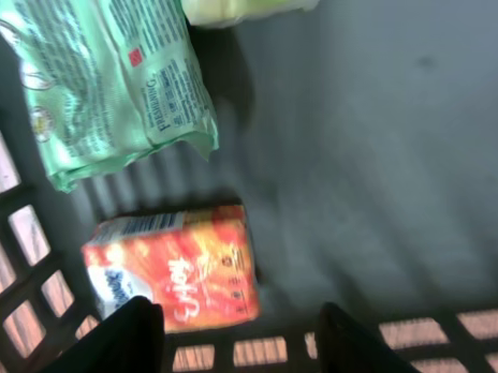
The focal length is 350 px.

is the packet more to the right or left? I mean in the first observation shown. Left
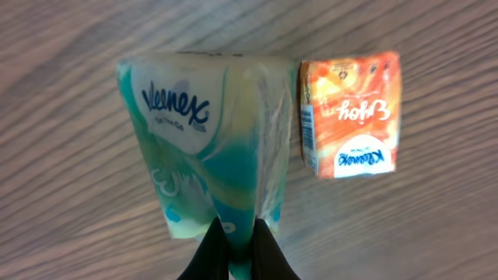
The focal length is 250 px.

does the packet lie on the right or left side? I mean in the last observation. Right
